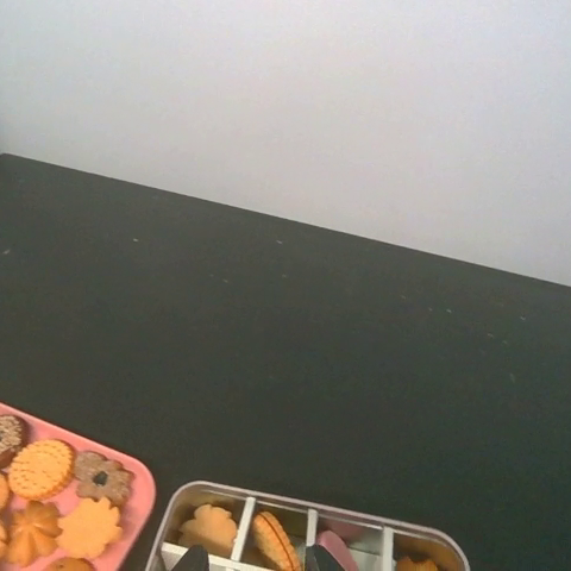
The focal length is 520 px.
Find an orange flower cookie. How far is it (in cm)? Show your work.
Location: (42, 463)
Endpoints: (8, 469), (71, 469)
Size in the image = 71 - 8 = 63 px
Physical size: about 4.7 cm
Depth = focal length * physical size / size in the image = 520 * 4.7 / 63 = 38.8 cm
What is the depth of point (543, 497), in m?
0.374
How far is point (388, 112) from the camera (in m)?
0.526
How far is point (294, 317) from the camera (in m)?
0.518
